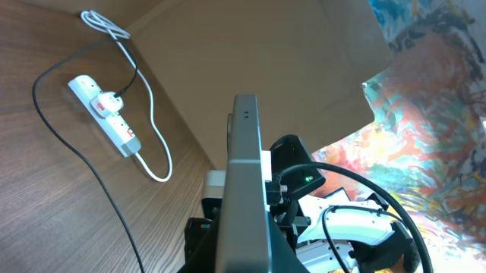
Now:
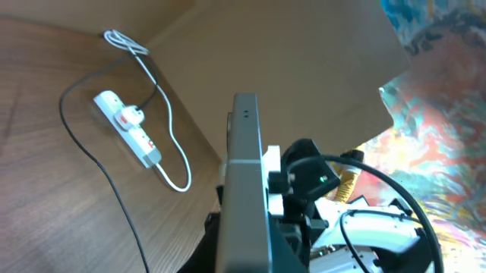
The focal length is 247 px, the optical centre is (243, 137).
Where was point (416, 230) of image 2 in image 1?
[392, 224]
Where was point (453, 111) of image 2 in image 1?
[430, 108]
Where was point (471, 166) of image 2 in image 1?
[444, 161]
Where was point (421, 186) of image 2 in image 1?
[398, 180]
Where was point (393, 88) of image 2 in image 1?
[376, 83]
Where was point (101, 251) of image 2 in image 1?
[73, 243]
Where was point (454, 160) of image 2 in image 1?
[428, 155]
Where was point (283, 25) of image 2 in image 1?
[270, 15]
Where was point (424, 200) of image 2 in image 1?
[400, 192]
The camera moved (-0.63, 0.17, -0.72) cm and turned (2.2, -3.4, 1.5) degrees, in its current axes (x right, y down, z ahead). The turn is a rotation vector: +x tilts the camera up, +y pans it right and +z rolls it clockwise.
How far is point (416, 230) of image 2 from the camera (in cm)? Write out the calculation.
Same point in image 1: (392, 224)
Lens distortion: small
Corrected for the turn = (392, 224) rotated by (-2.2, 3.4, -1.5) degrees = (418, 234)
Disparity in y = 234 − 230 = 4 px, too small to triangulate
Depth by eye ≈ 38.1 cm
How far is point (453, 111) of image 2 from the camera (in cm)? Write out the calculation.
Same point in image 1: (430, 108)
Lens distortion: small
Corrected for the turn = (430, 108) rotated by (-2.2, 3.4, -1.5) degrees = (453, 111)
Disparity in x = 453 − 453 = 0 px, too small to triangulate
Depth by eye ≈ 208.6 cm
